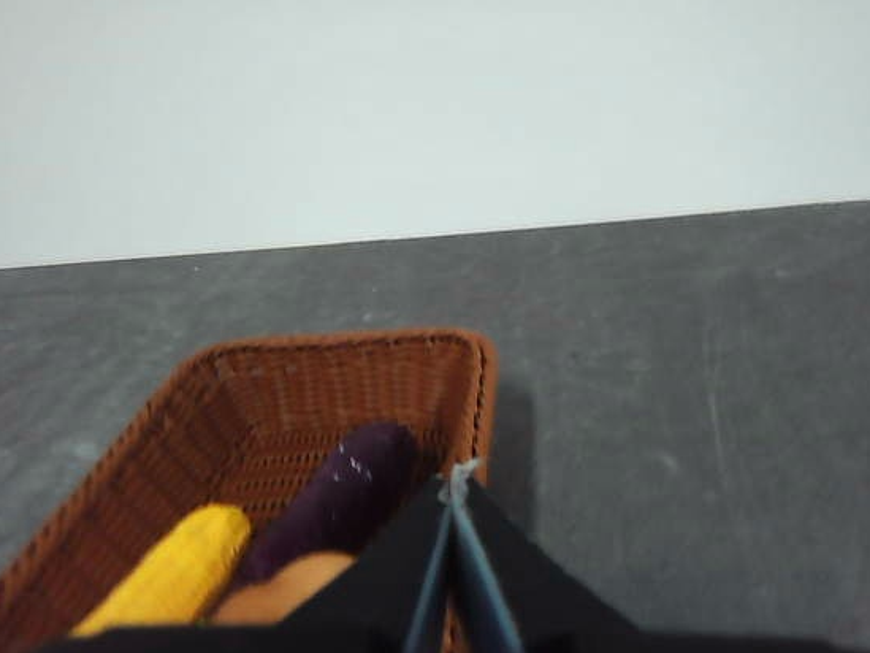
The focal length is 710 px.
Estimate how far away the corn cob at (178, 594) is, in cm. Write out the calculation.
Actual size ≈ 3.5 cm
Edge pixels: (143, 560), (200, 615)
Size in pixels = √((200 − 143)² + (615 − 560)²) = 79 px
Distance from the camera = focal length × actual size ÷ size in pixels = 710 × 3.5 ÷ 79 = 31.5 cm
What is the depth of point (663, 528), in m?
0.37
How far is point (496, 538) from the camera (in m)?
0.10
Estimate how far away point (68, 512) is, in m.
0.33
